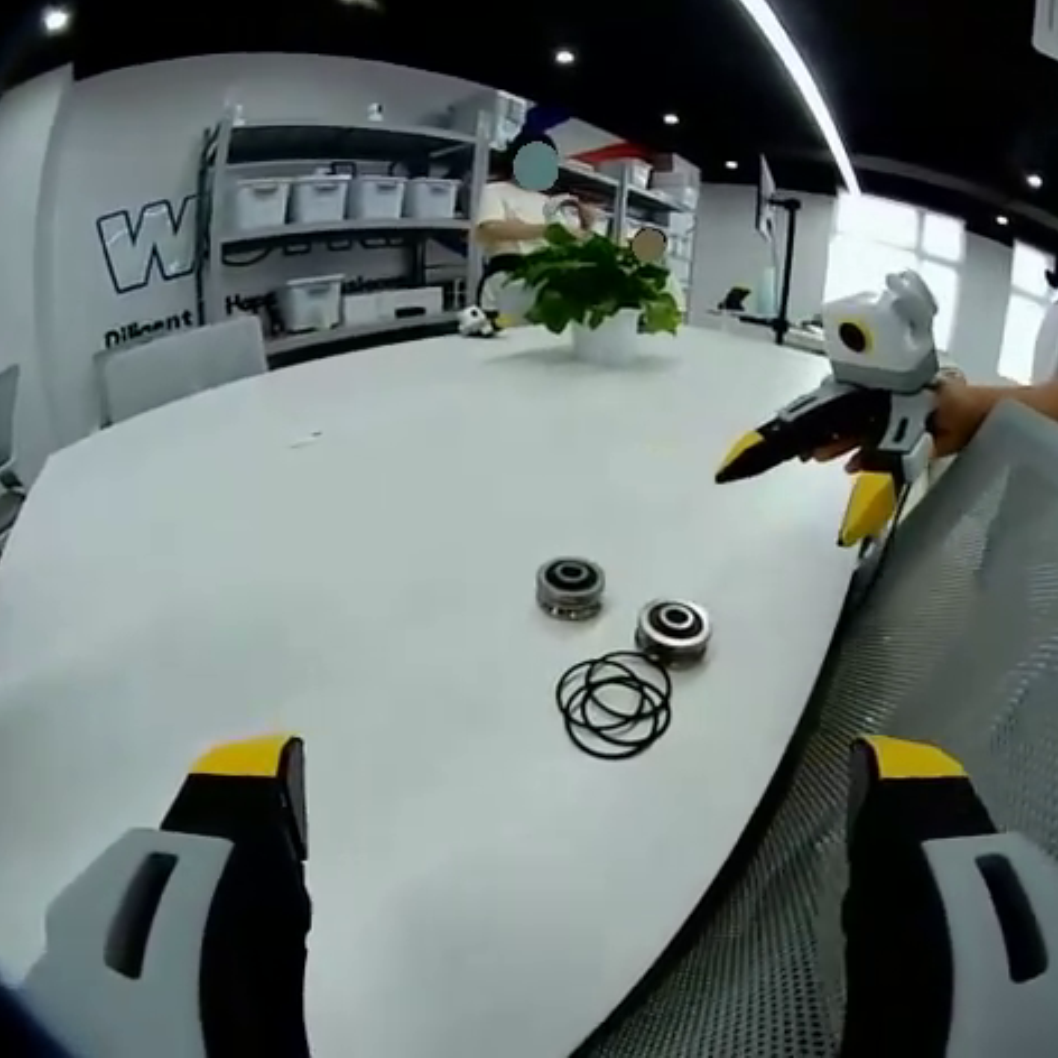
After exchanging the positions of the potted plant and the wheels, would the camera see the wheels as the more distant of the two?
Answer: yes
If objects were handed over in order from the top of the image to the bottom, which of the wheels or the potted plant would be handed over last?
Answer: the wheels
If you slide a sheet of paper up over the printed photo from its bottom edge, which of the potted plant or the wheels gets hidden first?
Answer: the wheels
